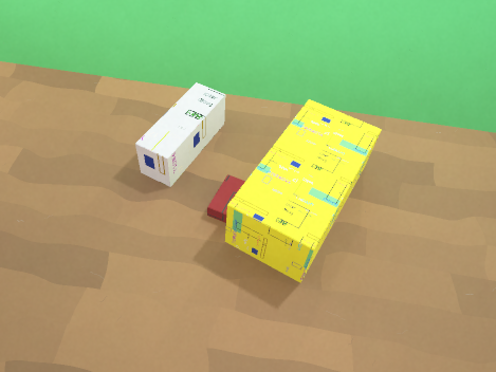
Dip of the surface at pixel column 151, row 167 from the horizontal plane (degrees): 90 degrees
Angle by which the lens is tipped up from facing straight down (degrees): 39 degrees
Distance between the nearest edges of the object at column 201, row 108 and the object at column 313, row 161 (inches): 3.8 in
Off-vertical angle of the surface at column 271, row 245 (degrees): 0 degrees
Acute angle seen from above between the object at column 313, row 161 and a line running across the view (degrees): 60 degrees
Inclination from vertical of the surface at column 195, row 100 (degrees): 90 degrees
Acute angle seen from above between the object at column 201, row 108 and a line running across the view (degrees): 62 degrees
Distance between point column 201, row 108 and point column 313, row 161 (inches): 6.3 in
